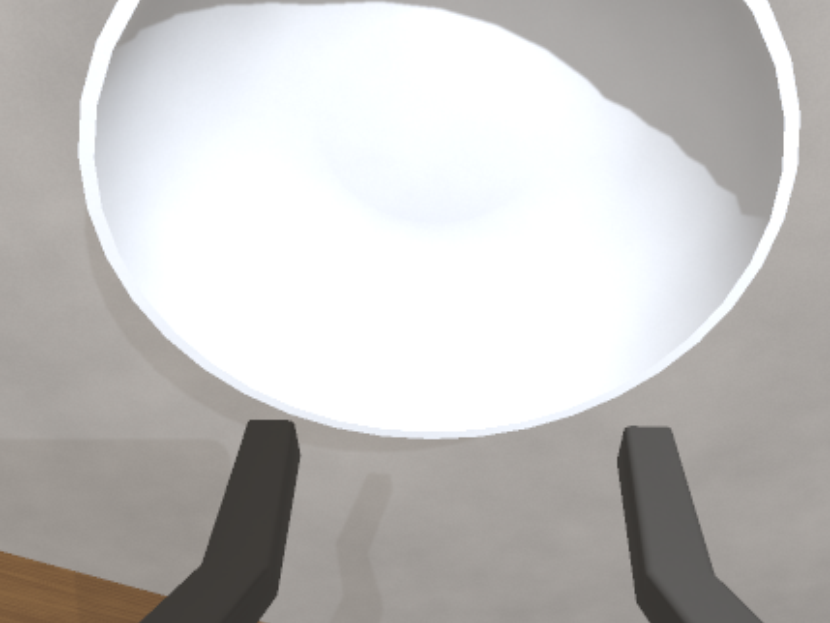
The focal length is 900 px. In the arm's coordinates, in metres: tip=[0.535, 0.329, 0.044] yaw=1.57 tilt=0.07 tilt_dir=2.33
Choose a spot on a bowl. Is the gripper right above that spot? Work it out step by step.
Bowl: pixel (438, 138)
Spot straight below the gripper: (439, 92)
Offset right in the image ≈ 0.000 m
Offset up in the image ≈ -0.012 m
Image right, in the arm's axes = (cos(yaw), sin(yaw)) = (cos(1.57), sin(1.57)) = (0.001, 1.000)
Image up, in the arm's axes = (-sin(yaw), cos(yaw)) = (-1.000, 0.001)
Move = offset right · image right + offset up · image up = 0.000 · (0.001, 1.000) + (-0.012) · (-1.000, 0.001) = (0.012, 0.000) m
New position = tip + move = (0.535, 0.329) + (0.012, 0.000) = (0.547, 0.329) m
Distance to move = √(0.012² + 0.000²) = 0.012 m
Lined up (within 0.02 m)? 0.012 < 0.02, so yes
